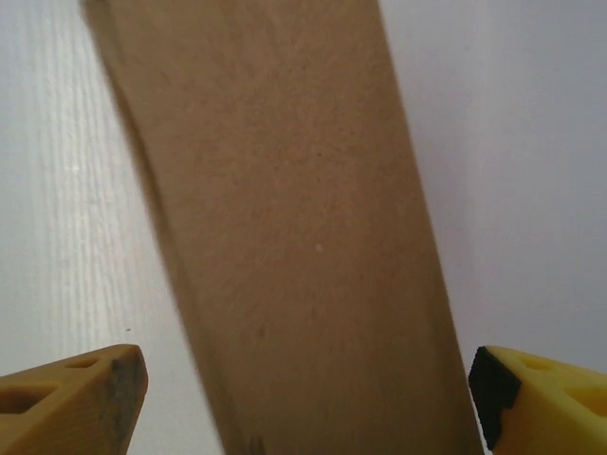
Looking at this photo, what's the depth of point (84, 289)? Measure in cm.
15.8 centimeters.
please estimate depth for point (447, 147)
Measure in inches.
6.4 inches.
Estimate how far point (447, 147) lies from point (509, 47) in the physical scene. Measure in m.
0.051 meters.
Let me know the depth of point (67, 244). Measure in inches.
6.1 inches.
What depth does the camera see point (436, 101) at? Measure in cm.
16.1 centimeters.
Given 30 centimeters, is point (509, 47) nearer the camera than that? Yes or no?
Yes.
